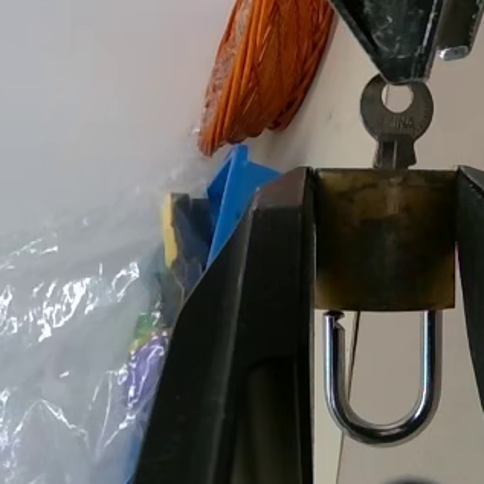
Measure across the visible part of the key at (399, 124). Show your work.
Physical size ≈ 1.2 cm
Edges: (362, 118), (426, 130)
Size in the image = sqrt((426 - 362)^2 + (130 - 118)^2) = 65 px
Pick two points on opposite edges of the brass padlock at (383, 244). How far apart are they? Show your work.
Physical size ≈ 2.5 cm
Edges: (383, 312), (385, 172)
Size in the image = sqrt((385 - 383)^2 + (312 - 172)^2) = 140 px
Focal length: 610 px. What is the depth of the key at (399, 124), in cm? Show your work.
Distance = focal length * physical size / size in the image = 610 * 1.2 / 65 = 11.3 cm
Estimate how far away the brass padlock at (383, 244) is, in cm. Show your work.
Distance = focal length * physical size / size in the image = 610 * 2.5 / 140 = 10.9 cm
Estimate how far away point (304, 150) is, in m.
0.497
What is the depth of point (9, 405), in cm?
47.5
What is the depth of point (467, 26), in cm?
9.1
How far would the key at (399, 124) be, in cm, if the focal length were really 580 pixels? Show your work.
Distance = focal length * physical size / size in the image = 580 * 1.2 / 65 = 10.7 cm
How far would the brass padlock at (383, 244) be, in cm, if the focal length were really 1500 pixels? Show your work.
Distance = focal length * physical size / size in the image = 1500 * 2.5 / 140 = 26.8 cm
